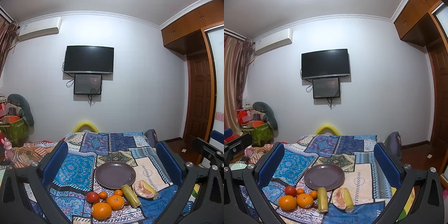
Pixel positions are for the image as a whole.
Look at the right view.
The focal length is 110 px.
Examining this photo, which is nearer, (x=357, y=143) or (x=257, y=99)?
(x=357, y=143)

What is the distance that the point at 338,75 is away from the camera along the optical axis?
4.766ft

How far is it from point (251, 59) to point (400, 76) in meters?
2.911

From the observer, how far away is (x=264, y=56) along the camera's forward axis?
1526mm

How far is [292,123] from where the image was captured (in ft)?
5.387

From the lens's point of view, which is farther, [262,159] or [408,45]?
[408,45]

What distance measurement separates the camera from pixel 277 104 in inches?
63.52

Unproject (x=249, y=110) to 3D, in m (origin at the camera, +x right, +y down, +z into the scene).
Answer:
(-1.624, -0.045, 1.538)

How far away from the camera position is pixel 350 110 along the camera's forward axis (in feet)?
5.159

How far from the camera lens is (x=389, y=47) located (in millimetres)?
1402

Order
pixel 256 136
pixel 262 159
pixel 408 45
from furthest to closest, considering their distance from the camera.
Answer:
pixel 408 45
pixel 256 136
pixel 262 159

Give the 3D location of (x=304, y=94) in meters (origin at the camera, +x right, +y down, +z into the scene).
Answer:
(-0.478, -0.263, 1.580)

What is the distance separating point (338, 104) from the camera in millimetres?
1572

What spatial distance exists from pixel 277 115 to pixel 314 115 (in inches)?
26.12

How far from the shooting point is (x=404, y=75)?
4.742 ft

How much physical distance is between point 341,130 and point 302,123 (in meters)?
0.619

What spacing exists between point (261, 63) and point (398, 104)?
258.5cm
